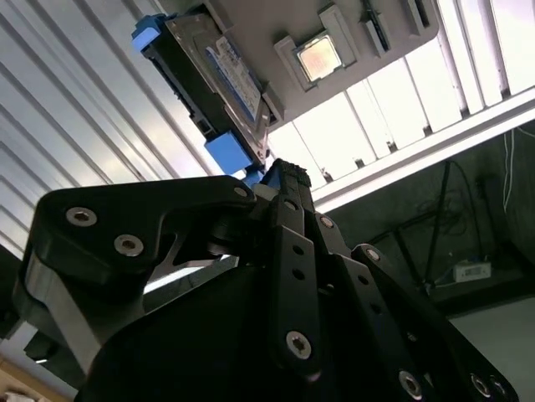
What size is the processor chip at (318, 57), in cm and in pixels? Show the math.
Real size ≈ 3.4 cm
Edges: (301, 66), (335, 49)
Size in pixels = √((335 - 301)² + (66 - 49)²) = 38 px
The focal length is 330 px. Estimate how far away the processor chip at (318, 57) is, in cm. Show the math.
Distance from the camera = focal length · real size / size in pixels = 330 · 3.4 / 38 = 29.5 cm
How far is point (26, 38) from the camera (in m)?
0.331
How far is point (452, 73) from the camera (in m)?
0.331
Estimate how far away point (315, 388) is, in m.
0.061
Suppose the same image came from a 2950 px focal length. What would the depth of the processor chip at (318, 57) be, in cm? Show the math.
Distance from the camera = focal length · real size / size in pixels = 2950 · 3.4 / 38 = 263.9 cm
